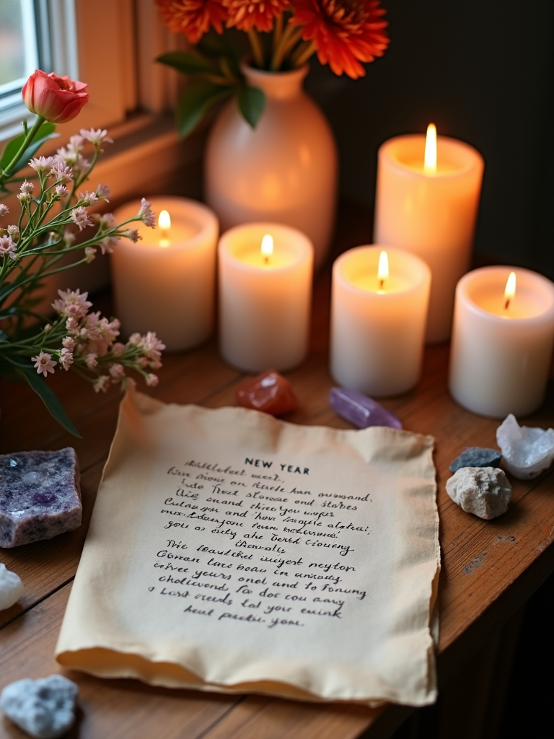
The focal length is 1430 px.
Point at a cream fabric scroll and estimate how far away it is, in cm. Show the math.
Position in the image: (260, 558)
Endpoints: (86, 544), (437, 574)
Size in the image = √((437 − 86)² + (574 − 544)²) = 352 px
Real size ≈ 20.5 cm
Distance from the camera = focal length × real size / size in the image = 1430 × 20.5 / 352 = 83.3 cm
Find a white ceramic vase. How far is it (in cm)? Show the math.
Position in the image: (275, 162)
Endpoints: (256, 69), (315, 266)
Size in the image = √((315 − 256)² + (266 − 69)²) = 206 px
Real size ≈ 14.7 cm
Distance from the camera = focal length × real size / size in the image = 1430 × 14.7 / 206 = 102.0 cm
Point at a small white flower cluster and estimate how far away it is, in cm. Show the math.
Position in the image: (97, 344)
Endpoints: (49, 325), (158, 368)
Size in the image = √((158 − 49)² + (368 − 325)²) = 117 px
Real size ≈ 7.2 cm
Distance from the camera = focal length × real size / size in the image = 1430 × 7.2 / 117 = 88.0 cm
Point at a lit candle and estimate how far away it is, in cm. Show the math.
Position in the image: (430, 211)
Endpoints: (421, 133), (444, 339)
Size in the image = √((444 − 421)² + (339 − 133)²) = 207 px
Real size ≈ 14.6 cm
Distance from the camera = focal length × real size / size in the image = 1430 × 14.6 / 207 = 100.9 cm
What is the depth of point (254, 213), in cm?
103.5
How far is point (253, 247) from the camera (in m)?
1.011
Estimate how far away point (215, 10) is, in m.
0.940
